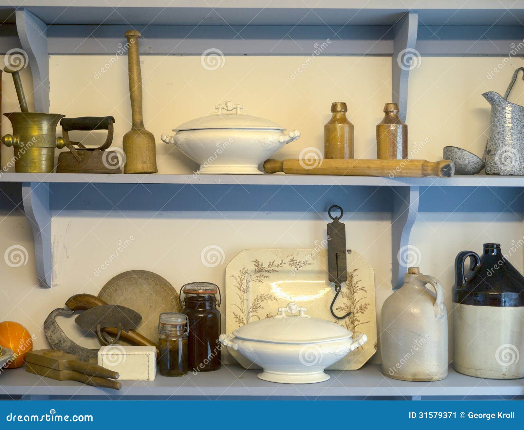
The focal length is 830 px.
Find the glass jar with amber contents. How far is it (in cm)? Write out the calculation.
Location: (203, 326)
Edges: (199, 282), (205, 371)
Apparent size = √((205 - 199)² + (371 - 282)²) = 89 px
Real size ≈ 20.2 cm
Distance from the camera = focal length × real size / apparent size = 830 × 20.2 / 89 = 188.4 cm
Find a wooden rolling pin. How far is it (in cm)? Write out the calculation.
Location: (361, 168)
Edges: (263, 166), (454, 168)
Apparent size = √((454 - 263)² + (168 - 166)²) = 191 px
Real size ≈ 41.2 cm
Distance from the camera = focal length × real size / apparent size = 830 × 41.2 / 191 = 179.0 cm
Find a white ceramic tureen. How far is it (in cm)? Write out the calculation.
Location: (293, 346)
Edges: (220, 341), (363, 344)
Apparent size = √((363 - 220)² + (344 - 341)²) = 143 px
Real size ≈ 30.7 cm
Distance from the camera = focal length × real size / apparent size = 830 × 30.7 / 143 = 178.2 cm
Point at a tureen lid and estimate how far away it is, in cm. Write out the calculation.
Location: (292, 328)
Edges: (233, 331), (352, 333)
Apparent size = √((352 - 233)² + (333 - 331)²) = 119 px
Real size ≈ 25.6 cm
Distance from the camera = focal length × real size / apparent size = 830 × 25.6 / 119 = 178.6 cm
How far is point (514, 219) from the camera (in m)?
2.00
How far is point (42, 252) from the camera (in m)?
1.92
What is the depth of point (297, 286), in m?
1.96
